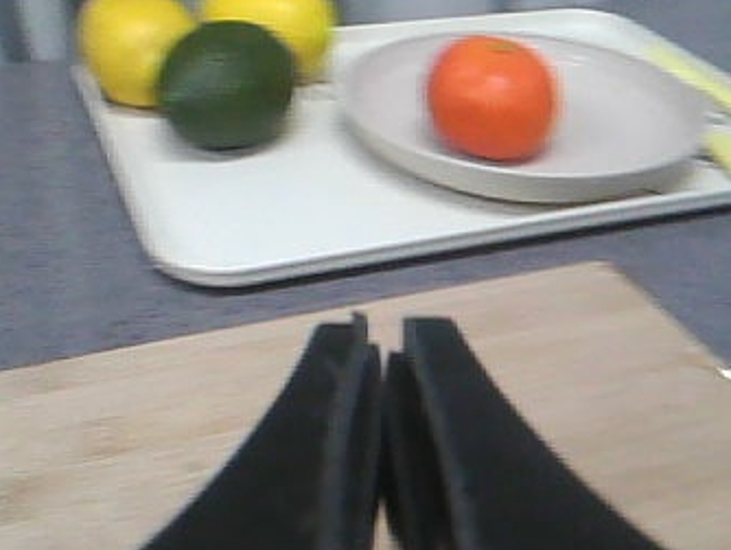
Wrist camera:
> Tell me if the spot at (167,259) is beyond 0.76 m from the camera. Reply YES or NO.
NO
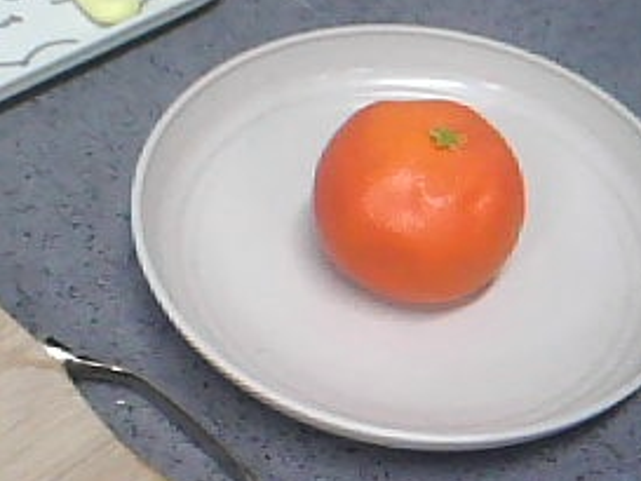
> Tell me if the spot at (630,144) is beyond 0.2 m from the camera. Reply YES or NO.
YES
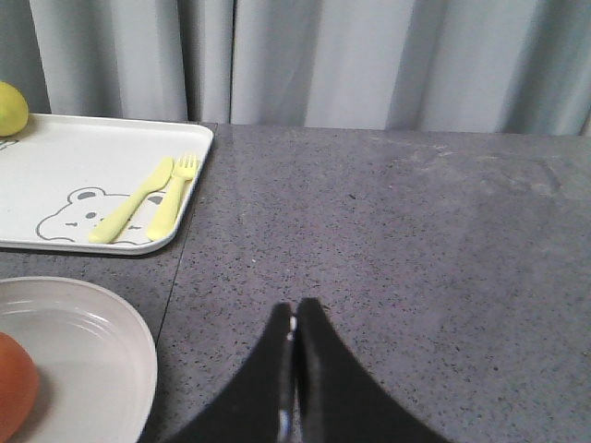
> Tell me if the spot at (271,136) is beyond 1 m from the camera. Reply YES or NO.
NO
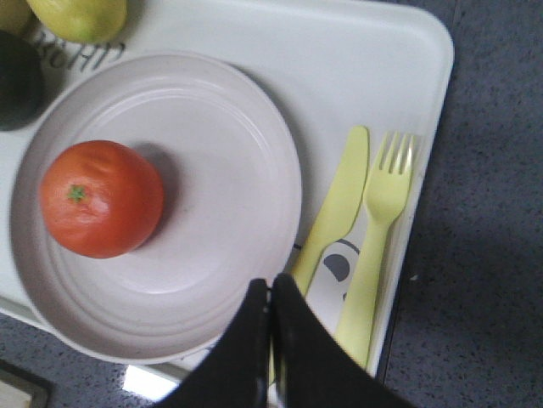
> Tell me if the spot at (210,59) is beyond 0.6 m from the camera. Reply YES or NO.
NO
